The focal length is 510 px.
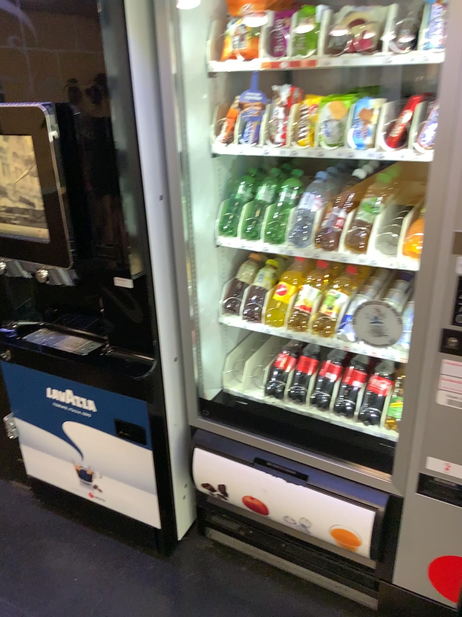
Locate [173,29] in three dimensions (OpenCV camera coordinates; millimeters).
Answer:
(-139, -666, 1252)

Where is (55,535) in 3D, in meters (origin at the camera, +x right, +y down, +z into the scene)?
(-0.66, 0.88, 1.93)

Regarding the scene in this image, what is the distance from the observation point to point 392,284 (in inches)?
61.4

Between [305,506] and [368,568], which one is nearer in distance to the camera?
[305,506]

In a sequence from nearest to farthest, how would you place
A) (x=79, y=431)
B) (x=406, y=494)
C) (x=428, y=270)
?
(x=428, y=270), (x=406, y=494), (x=79, y=431)

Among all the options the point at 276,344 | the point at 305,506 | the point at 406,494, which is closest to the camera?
the point at 406,494

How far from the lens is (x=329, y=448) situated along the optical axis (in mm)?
1488

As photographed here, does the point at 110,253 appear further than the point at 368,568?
No

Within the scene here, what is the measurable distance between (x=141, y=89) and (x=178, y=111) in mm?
108

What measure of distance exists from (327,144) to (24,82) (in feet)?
2.62

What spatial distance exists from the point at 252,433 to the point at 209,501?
14.4 inches

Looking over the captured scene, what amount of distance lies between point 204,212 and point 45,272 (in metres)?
0.50

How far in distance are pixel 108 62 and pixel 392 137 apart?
2.38 ft

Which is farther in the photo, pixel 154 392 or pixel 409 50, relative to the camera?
pixel 154 392

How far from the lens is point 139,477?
1704mm

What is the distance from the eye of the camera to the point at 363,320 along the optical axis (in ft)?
4.51

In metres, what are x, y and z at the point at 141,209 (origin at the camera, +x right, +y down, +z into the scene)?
(-0.24, -0.25, 1.38)

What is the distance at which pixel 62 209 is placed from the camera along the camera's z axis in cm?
137

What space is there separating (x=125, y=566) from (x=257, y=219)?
1281mm

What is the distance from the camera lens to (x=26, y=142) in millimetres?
1346

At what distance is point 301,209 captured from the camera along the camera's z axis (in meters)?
1.49

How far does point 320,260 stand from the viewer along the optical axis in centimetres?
159

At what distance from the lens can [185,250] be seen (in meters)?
1.50
